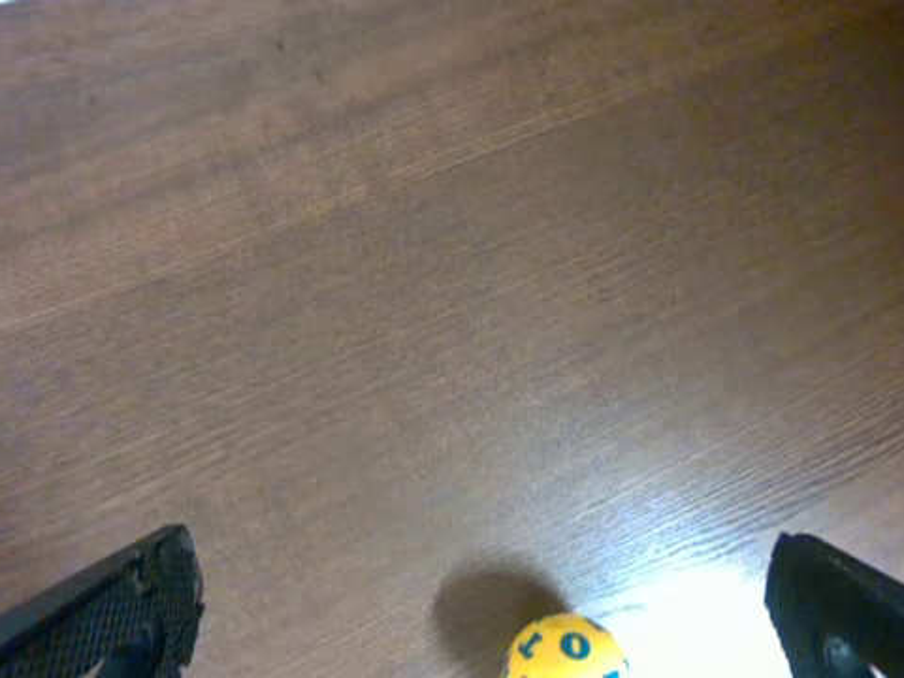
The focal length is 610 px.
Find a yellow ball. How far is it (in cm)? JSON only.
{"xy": [565, 648], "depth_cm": 29.9}
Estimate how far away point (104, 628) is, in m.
0.07
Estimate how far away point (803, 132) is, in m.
0.39
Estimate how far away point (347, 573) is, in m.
0.32
